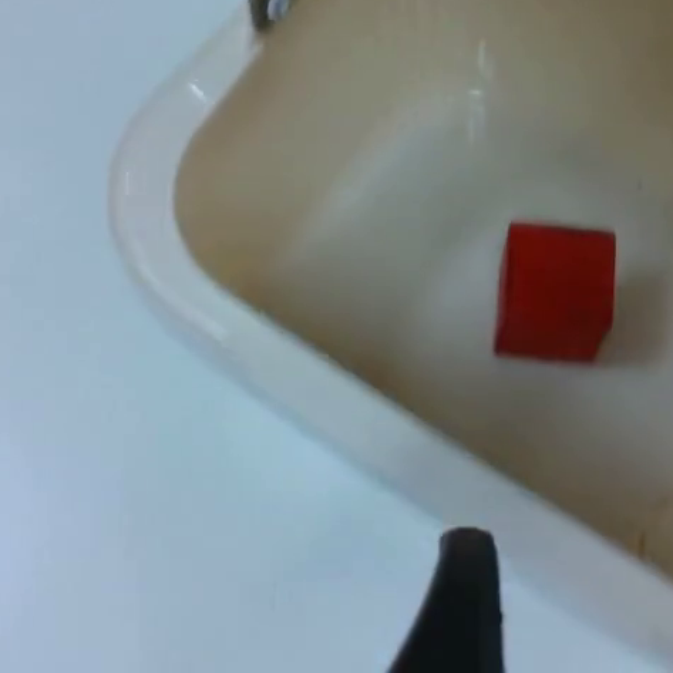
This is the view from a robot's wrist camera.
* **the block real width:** 0.052 metres.
